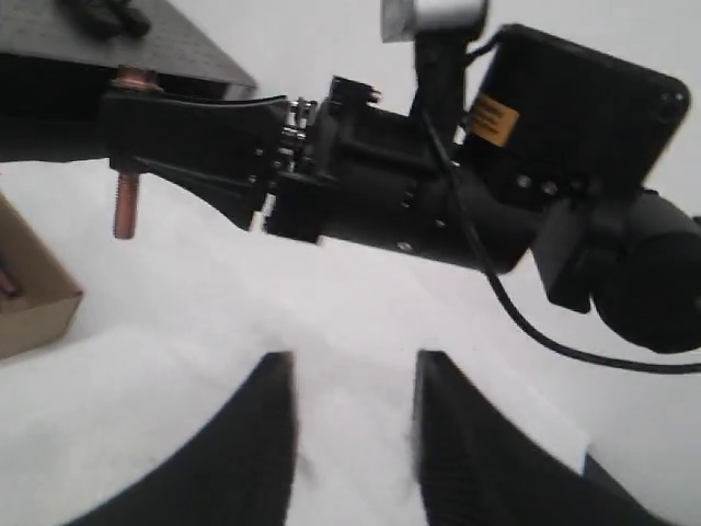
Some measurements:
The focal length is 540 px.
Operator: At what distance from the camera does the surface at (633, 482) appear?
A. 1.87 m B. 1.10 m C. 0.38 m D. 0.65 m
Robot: D.
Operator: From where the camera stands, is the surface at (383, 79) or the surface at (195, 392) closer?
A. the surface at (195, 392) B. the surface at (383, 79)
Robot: A.
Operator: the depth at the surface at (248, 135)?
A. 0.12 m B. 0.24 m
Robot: B.
